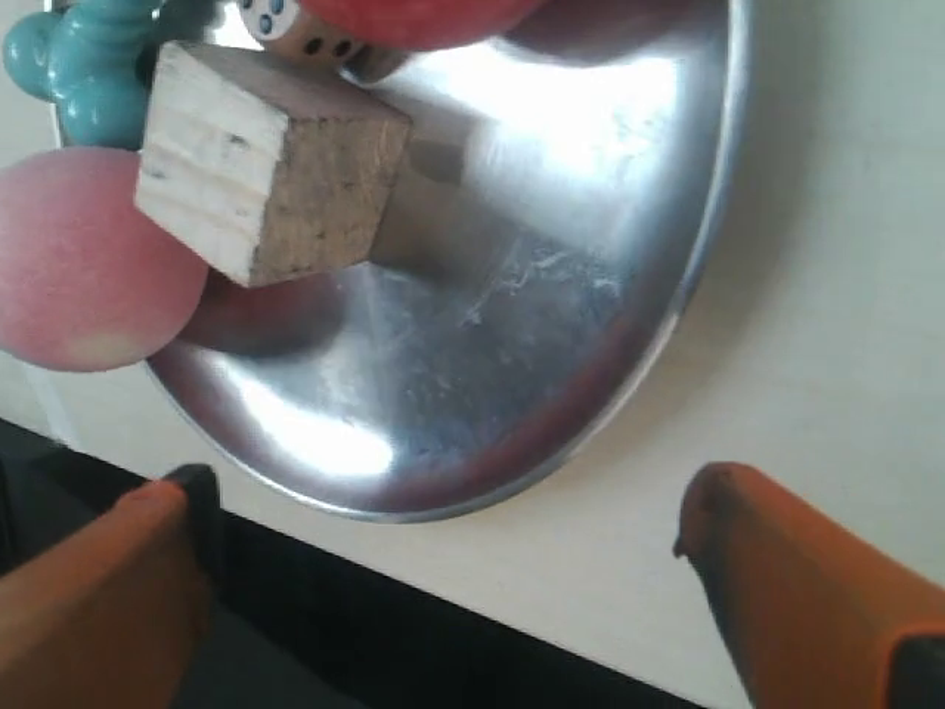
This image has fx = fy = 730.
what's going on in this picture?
a shiny round metal plate sits on a pale surface with a wooden block, a die, a teal knobbly object and a couple of reddish rounded things on or around it.
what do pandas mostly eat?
pandas mostly eat bamboo.
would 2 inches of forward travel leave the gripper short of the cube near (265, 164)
Yes
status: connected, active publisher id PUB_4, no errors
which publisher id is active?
PUB_4
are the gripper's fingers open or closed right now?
open
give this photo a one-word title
assortment
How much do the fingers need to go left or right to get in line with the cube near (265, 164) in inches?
2.0 inches left
